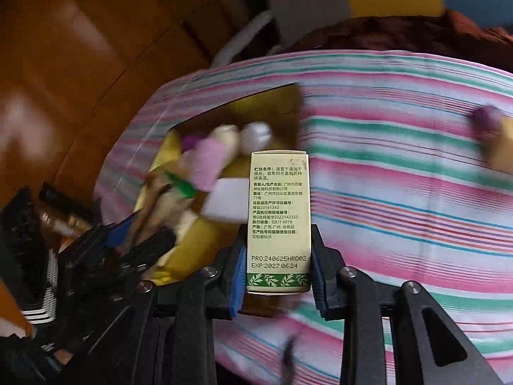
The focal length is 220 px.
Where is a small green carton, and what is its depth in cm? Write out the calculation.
Pixel: (279, 219)
Edge pixels: (247, 222), (310, 223)
Size in the image = √((310 - 247)² + (223 - 222)²) = 63 px
True size ≈ 3.0 cm
Distance from the camera = focal length · true size / size in the image = 220 · 3.0 / 63 = 10.5 cm
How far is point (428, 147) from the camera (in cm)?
20.6
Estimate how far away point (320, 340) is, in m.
0.152
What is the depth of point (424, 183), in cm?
19.0
